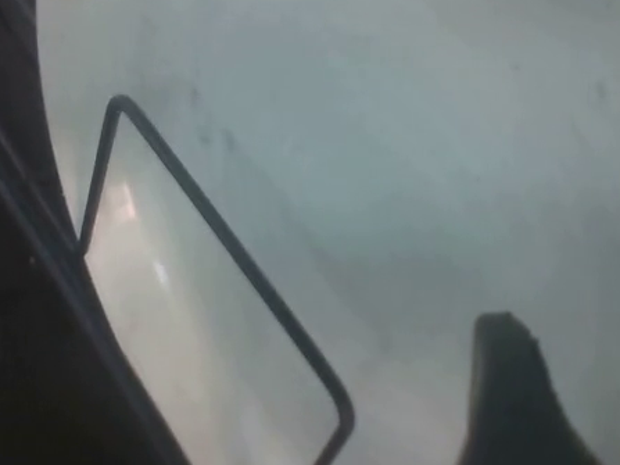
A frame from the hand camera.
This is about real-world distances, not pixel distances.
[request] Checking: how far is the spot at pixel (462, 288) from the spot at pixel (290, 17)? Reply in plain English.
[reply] The spot at pixel (290, 17) lies at a distance from the spot at pixel (462, 288) of about 5.7 cm.
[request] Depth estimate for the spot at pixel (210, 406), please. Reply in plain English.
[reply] The spot at pixel (210, 406) is at a depth of 20.9 cm.
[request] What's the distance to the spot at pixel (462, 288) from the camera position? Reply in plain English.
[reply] Along the camera's viewing axis, the spot at pixel (462, 288) is 14.5 cm out.
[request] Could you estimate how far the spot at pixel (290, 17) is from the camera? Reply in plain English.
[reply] Along the camera's viewing axis, the spot at pixel (290, 17) is 14.9 cm out.
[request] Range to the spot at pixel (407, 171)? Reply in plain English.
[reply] The picture puts the spot at pixel (407, 171) at a depth of 14.4 cm.
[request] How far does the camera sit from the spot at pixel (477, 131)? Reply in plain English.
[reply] By my estimate, the spot at pixel (477, 131) is 13.0 cm from the camera.
